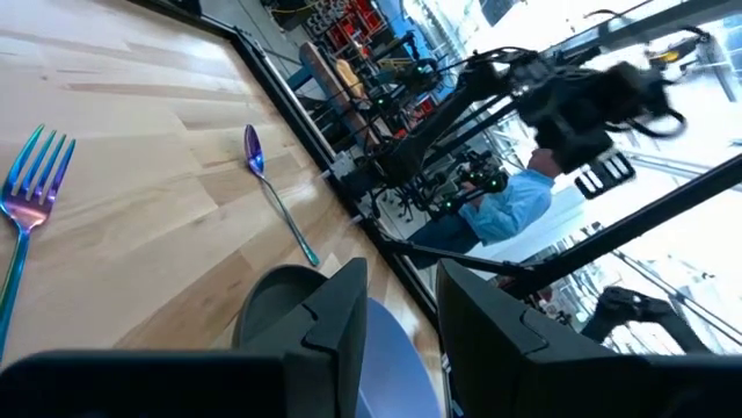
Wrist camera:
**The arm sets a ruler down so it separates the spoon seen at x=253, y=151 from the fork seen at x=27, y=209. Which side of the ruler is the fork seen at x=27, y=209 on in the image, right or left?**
left

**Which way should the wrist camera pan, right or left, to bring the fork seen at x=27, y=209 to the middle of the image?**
left

